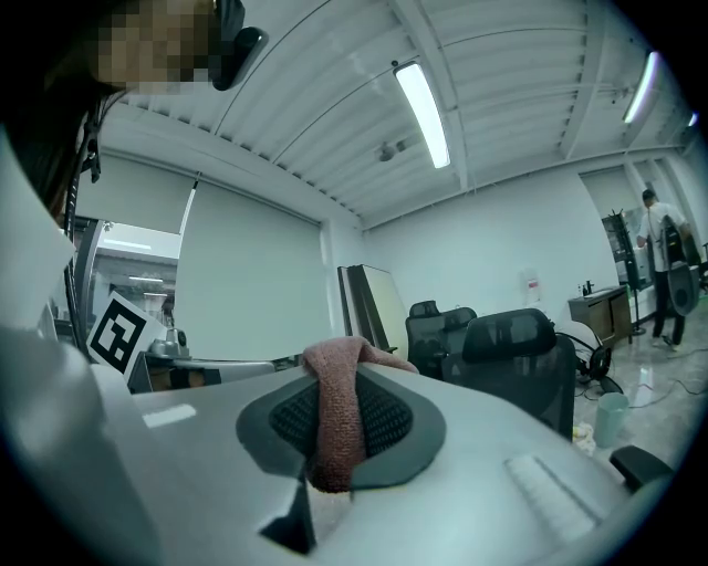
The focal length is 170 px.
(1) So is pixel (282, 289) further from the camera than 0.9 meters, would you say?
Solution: Yes.
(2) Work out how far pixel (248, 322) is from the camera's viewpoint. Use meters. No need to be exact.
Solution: 1.5
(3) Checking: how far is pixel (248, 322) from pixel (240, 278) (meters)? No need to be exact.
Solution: 0.5
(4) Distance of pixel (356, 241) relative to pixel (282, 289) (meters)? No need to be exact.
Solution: 1.8
